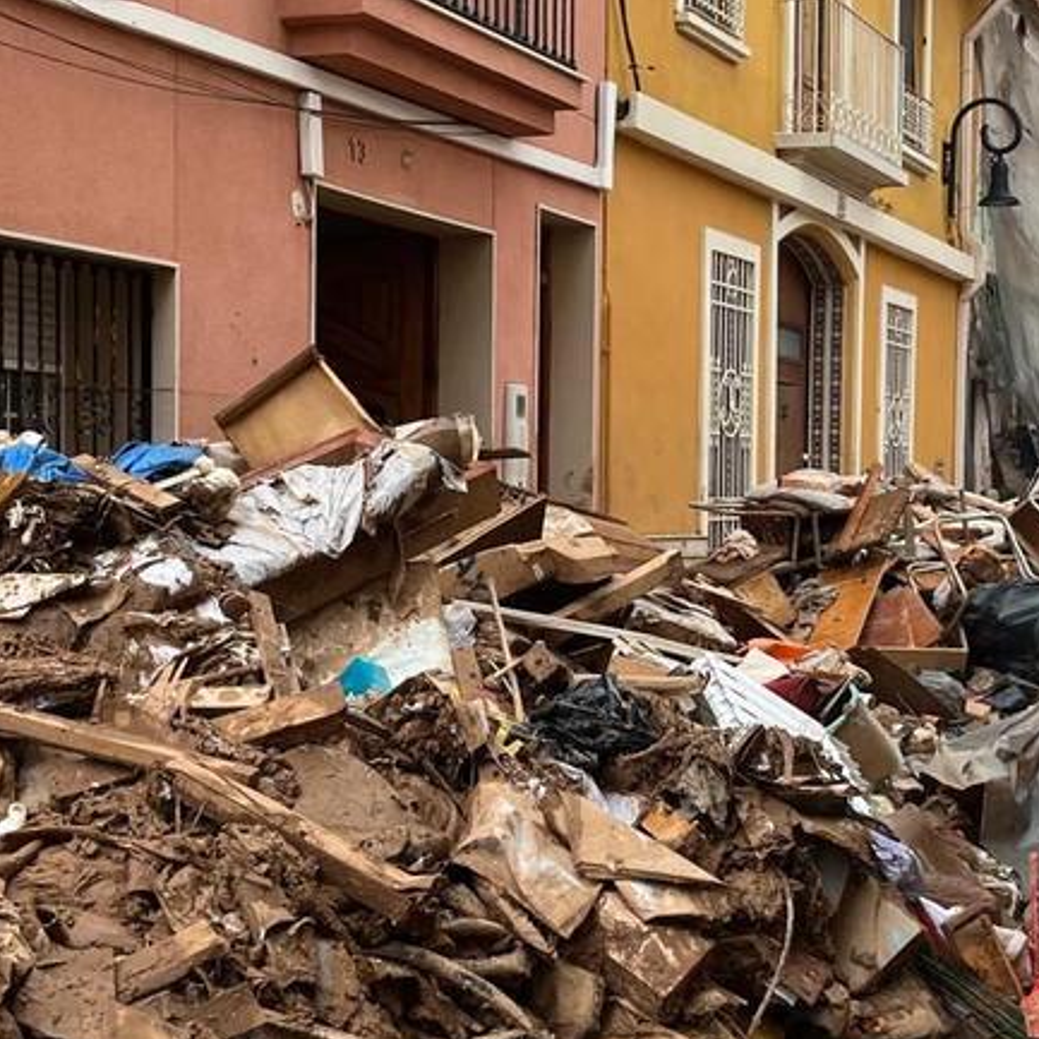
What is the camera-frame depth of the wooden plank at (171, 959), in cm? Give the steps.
Opposite edges: (118, 991), (221, 931)
Actual span across the view ≈ 23.7 cm
Apparent span = √((221 − 118)² + (991 − 931)²) = 119 px
Focal length ≈ 1950 px
Depth = focal length × actual span / apparent span = 1950 × 23.7 / 119 = 388.4 cm
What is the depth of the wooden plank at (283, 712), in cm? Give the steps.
Opposite edges: (220, 734), (348, 701)
Actual span across the view ≈ 34.1 cm
Apparent span = √((348 − 220)² + (734 − 701)²) = 132 px
Depth = focal length × actual span / apparent span = 1950 × 34.1 / 132 = 503.8 cm
